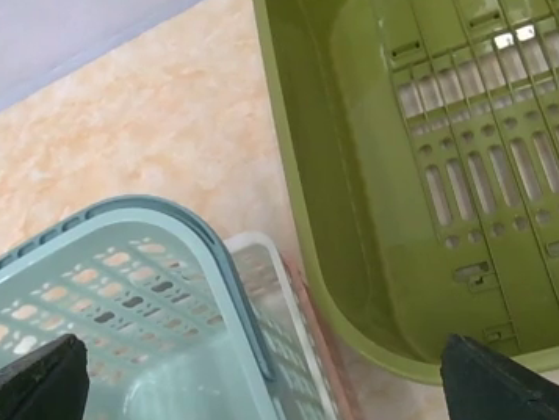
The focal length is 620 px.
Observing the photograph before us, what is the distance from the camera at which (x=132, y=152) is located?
1.965ft

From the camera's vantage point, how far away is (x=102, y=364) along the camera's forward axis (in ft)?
1.382

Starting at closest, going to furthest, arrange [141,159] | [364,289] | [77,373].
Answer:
[77,373], [364,289], [141,159]

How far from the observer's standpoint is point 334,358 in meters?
0.436

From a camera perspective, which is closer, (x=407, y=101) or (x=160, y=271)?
(x=160, y=271)

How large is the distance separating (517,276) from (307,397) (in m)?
0.185

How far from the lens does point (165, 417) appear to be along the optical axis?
1.441 feet

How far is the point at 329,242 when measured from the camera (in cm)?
34.9

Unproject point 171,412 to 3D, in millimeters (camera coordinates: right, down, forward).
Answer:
(-79, 149, 439)

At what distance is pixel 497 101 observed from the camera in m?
0.465

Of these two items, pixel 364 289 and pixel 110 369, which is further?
pixel 110 369

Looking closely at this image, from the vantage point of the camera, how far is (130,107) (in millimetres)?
621

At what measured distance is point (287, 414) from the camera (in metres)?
0.252

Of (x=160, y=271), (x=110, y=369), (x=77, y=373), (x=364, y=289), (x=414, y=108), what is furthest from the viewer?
(x=414, y=108)

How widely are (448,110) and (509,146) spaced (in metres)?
0.056

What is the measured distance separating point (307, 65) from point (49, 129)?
1.092 feet

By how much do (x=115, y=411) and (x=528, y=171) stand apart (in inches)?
13.61

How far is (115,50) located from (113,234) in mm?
399

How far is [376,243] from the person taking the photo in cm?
45.3

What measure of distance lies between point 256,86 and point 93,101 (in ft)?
0.602

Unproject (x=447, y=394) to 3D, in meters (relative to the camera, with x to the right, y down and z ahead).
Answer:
(0.040, 0.044, 0.143)

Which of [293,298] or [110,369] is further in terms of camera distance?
[110,369]

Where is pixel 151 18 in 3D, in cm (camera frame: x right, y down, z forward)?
(-13.1, -19.5, 64.5)
